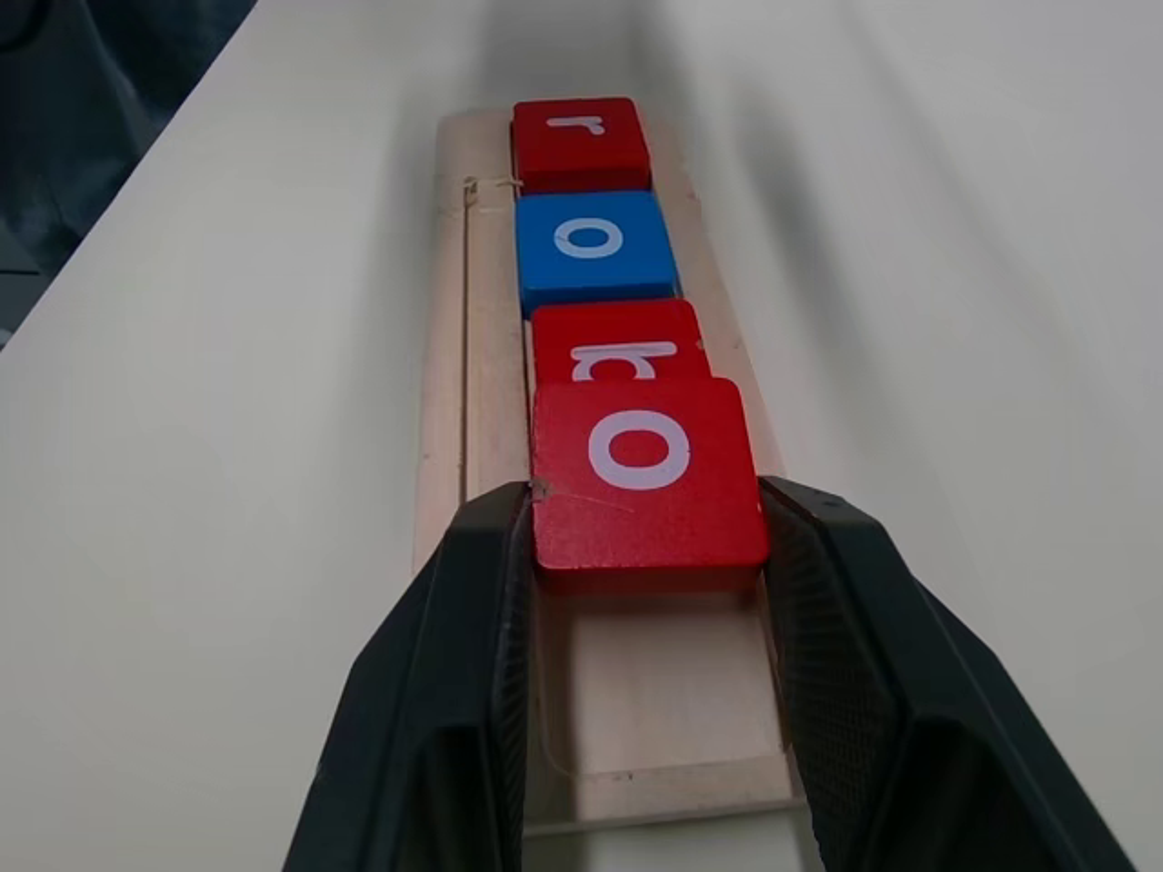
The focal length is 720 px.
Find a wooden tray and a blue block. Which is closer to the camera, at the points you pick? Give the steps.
Wooden tray: at (651, 691), depth ≈ 9.6 cm
Blue block: at (587, 246), depth ≈ 13.4 cm
Compare the depths: 9.6 < 13.4
Closer: wooden tray
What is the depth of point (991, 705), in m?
0.060
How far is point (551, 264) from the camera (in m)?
0.131
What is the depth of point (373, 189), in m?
0.186
